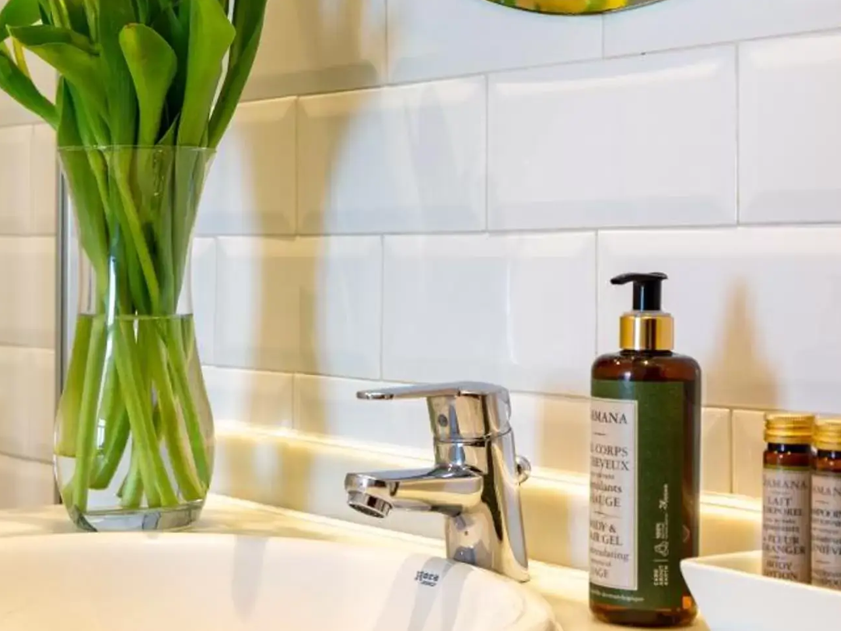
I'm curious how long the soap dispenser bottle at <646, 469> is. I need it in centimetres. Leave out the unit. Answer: 19
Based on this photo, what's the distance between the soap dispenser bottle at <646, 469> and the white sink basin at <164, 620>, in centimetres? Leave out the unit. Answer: 34
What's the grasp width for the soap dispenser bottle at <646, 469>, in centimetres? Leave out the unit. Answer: 6
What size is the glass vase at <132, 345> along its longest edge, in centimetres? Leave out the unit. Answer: 25
